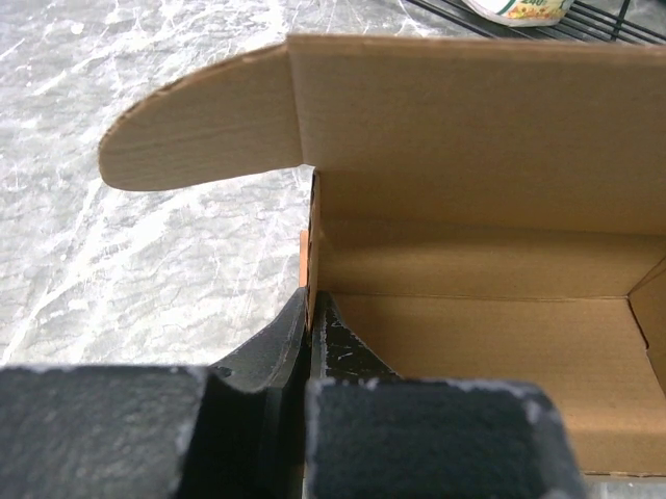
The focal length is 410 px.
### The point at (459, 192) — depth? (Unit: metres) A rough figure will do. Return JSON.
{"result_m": 0.14}

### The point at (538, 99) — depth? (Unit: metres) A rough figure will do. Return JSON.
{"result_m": 0.09}

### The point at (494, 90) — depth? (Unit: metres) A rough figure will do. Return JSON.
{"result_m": 0.09}

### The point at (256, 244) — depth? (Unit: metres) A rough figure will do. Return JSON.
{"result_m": 0.23}

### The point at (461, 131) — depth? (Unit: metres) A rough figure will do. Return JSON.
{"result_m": 0.10}

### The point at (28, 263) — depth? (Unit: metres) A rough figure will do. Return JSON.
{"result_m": 0.21}

